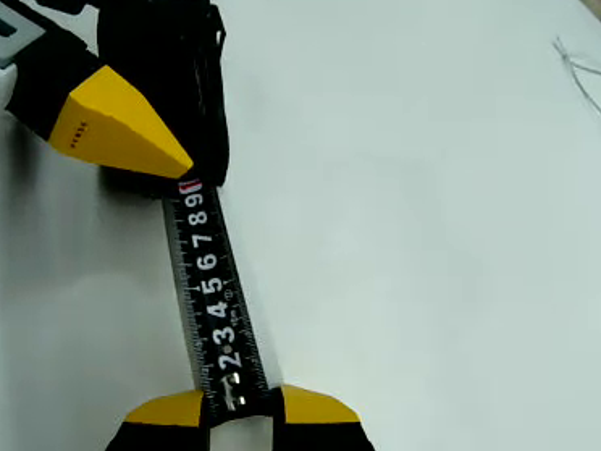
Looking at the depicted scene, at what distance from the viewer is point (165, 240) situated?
0.461 feet

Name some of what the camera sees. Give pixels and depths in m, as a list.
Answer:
- short drawn-out blade (209, 283): 0.115 m

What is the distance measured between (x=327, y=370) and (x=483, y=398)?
82mm

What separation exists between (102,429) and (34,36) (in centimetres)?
15.3

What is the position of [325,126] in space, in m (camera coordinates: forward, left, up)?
(0.175, -0.014, 0.052)

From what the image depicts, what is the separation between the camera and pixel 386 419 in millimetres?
124

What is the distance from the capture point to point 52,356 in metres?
0.11

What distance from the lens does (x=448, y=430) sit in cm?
12.5

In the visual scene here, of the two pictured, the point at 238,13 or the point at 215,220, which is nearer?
the point at 215,220

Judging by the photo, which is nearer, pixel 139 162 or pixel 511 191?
pixel 139 162

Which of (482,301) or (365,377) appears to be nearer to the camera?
(365,377)

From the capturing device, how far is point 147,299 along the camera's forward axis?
129mm

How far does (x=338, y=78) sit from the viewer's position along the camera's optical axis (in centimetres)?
19.2

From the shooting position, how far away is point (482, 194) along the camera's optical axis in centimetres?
17.5

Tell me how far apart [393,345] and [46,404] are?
15.3 cm

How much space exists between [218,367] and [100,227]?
0.282ft

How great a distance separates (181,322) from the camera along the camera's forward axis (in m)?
0.13

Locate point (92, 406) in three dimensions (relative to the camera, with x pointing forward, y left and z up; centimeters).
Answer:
(10.7, 8.2, -7.6)
